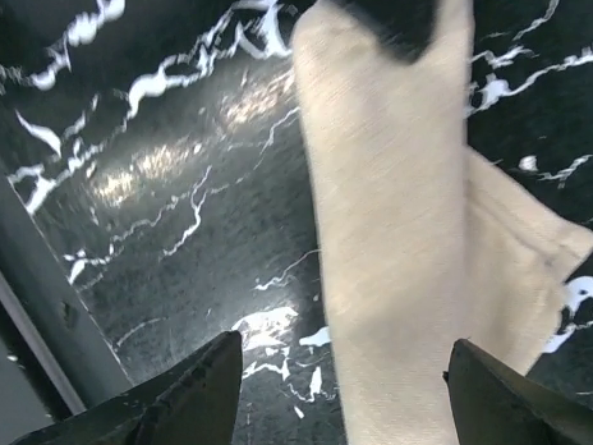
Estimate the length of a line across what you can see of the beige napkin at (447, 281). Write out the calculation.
True span ≈ 10.0 cm
Edge pixels: (325, 297), (577, 265)
Span in pixels = √((577 − 325)² + (297 − 265)²) = 254 px
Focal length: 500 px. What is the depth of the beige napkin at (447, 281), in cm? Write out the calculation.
Distance = focal length × true span / span in pixels = 500 × 10.0 / 254 = 19.7 cm
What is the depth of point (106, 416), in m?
0.087
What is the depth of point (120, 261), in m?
0.217
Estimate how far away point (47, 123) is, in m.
0.208
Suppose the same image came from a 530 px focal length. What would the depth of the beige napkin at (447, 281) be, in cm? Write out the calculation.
Distance = focal length × true span / span in pixels = 530 × 10.0 / 254 = 20.9 cm
